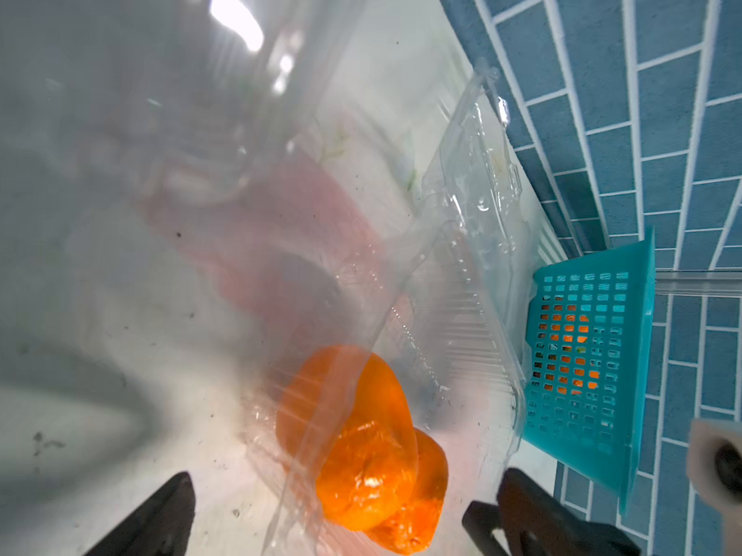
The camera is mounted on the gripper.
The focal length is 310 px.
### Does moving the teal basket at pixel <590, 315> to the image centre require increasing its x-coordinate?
no

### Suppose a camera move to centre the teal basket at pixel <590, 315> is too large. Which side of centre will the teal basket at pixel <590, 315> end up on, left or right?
left

